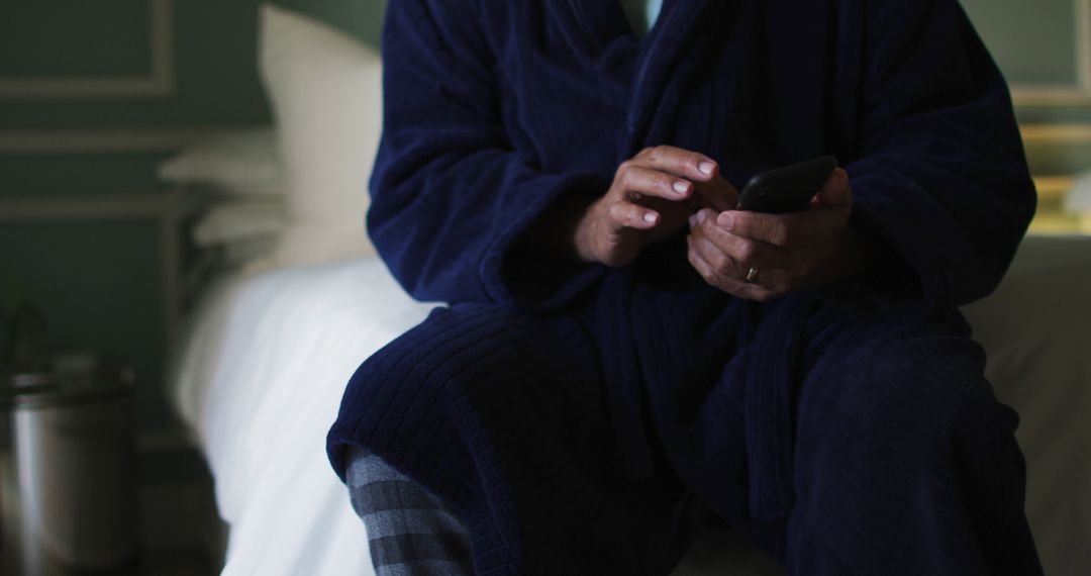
(1) Could you work out the distance between the smartphone at 787,187 and the white pillow at 230,164 (feet)? Reply in plain English.
Solution: About 4.9 feet, straight-line.
(2) Quick one: the white pillow at 230,164 or the smartphone, which is farther out from the camera? Reply in plain English.
Solution: That's the white pillow.
